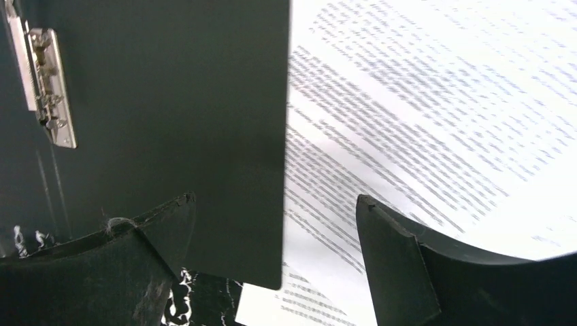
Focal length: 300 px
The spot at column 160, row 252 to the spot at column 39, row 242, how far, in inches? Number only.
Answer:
12.8
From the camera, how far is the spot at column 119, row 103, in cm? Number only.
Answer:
23.8
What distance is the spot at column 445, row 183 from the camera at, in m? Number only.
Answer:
0.184
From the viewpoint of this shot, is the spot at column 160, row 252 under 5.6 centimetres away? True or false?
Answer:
False
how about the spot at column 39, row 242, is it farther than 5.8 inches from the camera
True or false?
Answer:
True
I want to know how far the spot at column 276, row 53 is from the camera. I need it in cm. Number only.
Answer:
19.0
